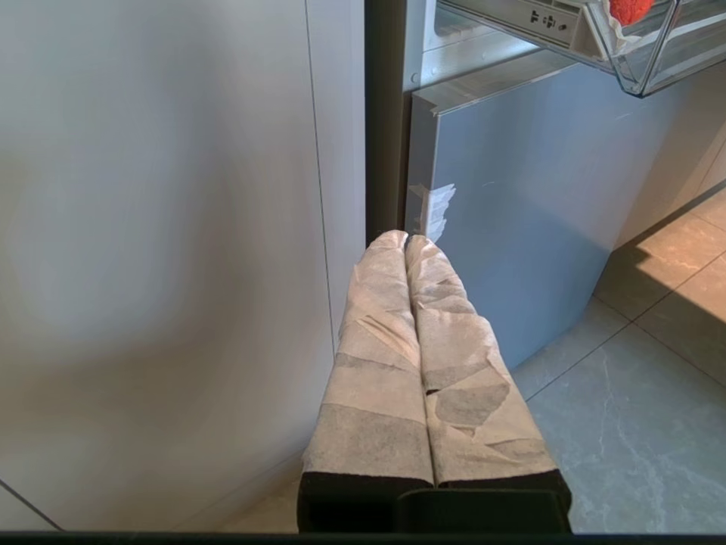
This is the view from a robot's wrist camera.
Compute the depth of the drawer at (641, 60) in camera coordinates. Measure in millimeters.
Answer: Roughly 444 millimeters.
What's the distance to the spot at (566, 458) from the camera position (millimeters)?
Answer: Roughly 1093 millimeters.
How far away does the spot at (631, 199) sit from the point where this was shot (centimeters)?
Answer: Roughly 104.7 centimeters.
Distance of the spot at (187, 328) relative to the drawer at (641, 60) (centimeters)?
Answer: Roughly 55.2 centimeters.
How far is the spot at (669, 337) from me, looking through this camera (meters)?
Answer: Roughly 1.335 meters.
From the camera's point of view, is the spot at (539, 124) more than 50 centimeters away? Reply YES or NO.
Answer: YES.
